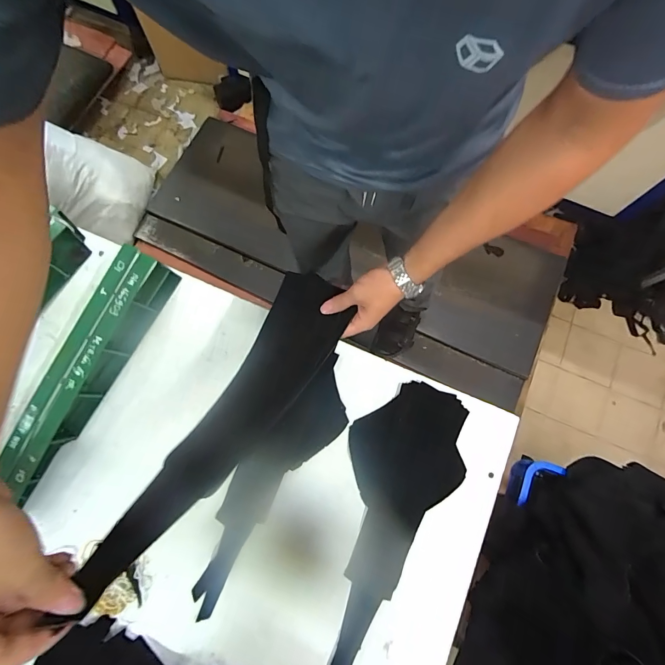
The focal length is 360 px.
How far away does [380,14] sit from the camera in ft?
0.682

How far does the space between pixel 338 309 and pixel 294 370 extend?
112 mm

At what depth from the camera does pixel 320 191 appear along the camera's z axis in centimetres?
59.0

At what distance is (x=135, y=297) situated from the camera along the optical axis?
2.057 ft

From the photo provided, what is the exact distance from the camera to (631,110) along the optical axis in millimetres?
285

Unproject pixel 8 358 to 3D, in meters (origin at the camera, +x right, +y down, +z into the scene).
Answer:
(-0.249, 0.020, 0.276)

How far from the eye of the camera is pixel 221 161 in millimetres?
1461

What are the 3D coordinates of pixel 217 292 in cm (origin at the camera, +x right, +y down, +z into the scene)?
(-22.8, -8.0, 71.4)

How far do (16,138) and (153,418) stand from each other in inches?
19.65

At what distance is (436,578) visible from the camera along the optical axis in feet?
1.935

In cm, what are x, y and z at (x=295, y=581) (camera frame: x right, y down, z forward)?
(-6.1, 41.4, 59.7)

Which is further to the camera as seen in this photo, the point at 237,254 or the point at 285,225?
the point at 237,254

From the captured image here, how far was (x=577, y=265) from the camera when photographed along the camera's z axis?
1.475 m

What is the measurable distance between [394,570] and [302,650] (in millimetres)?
188

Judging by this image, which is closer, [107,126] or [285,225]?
[285,225]

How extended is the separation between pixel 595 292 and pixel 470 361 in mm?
665

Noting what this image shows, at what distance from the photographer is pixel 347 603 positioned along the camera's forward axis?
576 mm

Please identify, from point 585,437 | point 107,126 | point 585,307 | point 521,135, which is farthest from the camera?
point 107,126

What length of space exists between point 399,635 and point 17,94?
2.564 ft

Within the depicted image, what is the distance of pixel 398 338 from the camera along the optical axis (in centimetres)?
126.7

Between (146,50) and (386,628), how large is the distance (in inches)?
93.79

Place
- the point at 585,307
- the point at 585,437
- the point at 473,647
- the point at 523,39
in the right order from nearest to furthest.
the point at 523,39 → the point at 473,647 → the point at 585,437 → the point at 585,307

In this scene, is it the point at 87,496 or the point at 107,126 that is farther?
the point at 107,126
